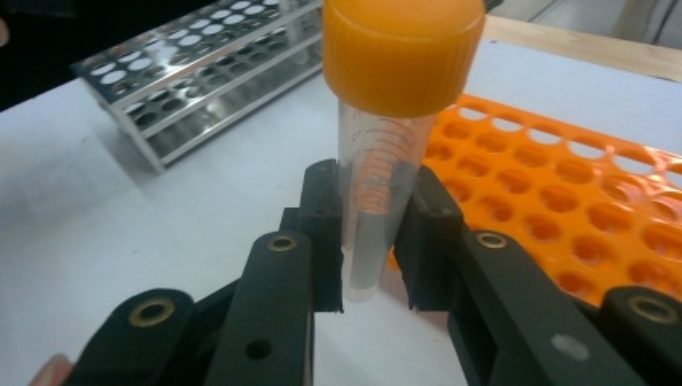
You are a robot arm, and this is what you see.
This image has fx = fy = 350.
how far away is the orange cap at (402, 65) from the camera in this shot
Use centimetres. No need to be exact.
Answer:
approx. 5 centimetres
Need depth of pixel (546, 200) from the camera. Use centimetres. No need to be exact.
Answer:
approx. 18 centimetres
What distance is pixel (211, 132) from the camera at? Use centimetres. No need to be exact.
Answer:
approx. 32 centimetres
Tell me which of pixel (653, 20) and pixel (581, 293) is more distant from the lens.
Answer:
pixel (653, 20)
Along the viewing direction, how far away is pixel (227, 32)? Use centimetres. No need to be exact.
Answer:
approx. 31 centimetres
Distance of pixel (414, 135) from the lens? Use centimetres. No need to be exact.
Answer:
approx. 6 centimetres
